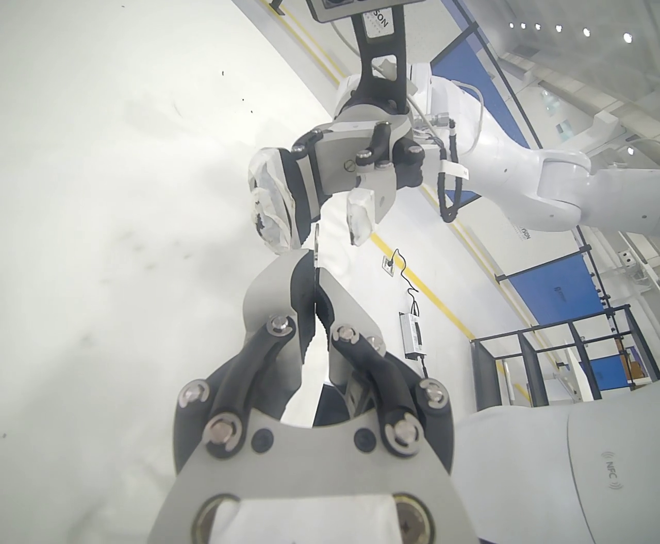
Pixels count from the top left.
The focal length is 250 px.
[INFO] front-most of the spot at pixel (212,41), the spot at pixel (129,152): The spot at pixel (129,152)
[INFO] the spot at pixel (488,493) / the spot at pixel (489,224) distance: 3634 mm
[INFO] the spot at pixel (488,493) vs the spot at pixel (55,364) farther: The spot at pixel (488,493)
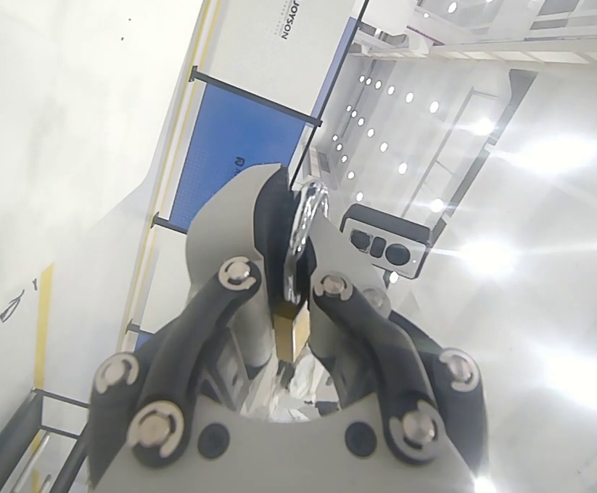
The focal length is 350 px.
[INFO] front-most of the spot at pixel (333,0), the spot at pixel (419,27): The spot at pixel (333,0)
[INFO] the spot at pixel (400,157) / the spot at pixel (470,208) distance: 2653 mm
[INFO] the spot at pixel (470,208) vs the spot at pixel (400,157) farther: The spot at pixel (400,157)
